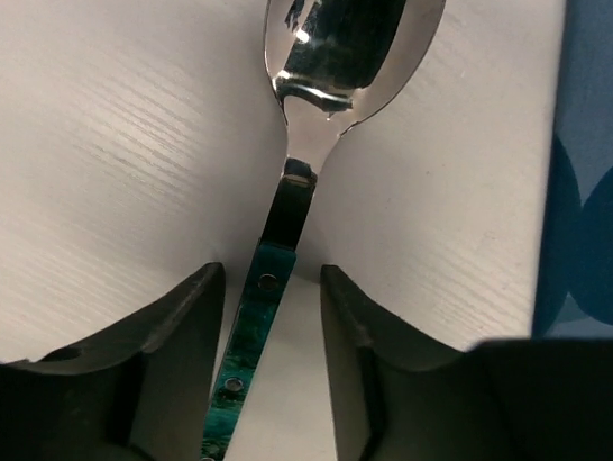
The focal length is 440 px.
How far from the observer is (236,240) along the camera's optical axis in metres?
0.14

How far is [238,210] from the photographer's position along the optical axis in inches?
5.43

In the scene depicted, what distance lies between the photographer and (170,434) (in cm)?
8.2

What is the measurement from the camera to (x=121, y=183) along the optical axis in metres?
0.13

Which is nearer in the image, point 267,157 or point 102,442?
point 102,442

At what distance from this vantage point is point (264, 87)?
123 millimetres

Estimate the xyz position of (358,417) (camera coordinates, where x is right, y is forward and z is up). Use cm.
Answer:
(0.8, 7.0, -3.0)

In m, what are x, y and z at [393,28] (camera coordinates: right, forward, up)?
(0.020, 0.103, 0.048)

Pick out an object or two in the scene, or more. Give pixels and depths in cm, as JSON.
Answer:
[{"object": "spoon", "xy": [355, 25], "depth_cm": 10.3}, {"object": "cloth", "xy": [607, 171], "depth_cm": 13.8}]

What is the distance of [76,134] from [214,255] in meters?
0.06

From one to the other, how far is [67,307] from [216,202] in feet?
0.22

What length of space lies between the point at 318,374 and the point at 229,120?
0.327ft

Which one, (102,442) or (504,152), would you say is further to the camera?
(504,152)

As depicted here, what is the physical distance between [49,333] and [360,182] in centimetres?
12.3

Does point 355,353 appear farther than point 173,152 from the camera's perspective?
No

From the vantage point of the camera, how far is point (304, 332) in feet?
0.52

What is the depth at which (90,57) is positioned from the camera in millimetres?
117

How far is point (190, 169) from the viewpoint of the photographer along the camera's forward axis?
0.13 meters
